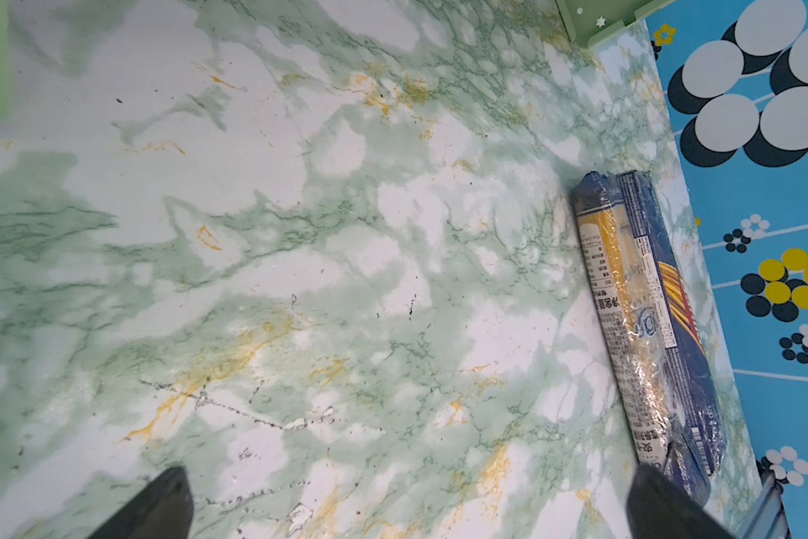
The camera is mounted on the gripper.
end effector approach offset of the dark blue Barilla package @ <688, 373> = 256 mm.
the dark blue Barilla package @ <688, 373> horizontal offset from tool tip = Right: 268 mm.
